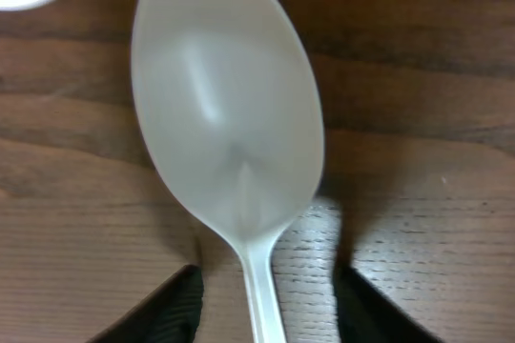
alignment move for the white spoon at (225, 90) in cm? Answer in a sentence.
Getting the TCP in line with the white spoon at (225, 90) takes 0.8 cm left and 5.8 cm up.
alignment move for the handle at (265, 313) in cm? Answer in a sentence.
Getting the TCP in line with the handle at (265, 313) takes 0.1 cm right and 1.6 cm down.
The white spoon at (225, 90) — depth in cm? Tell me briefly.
The depth of the white spoon at (225, 90) is 6.8 cm.
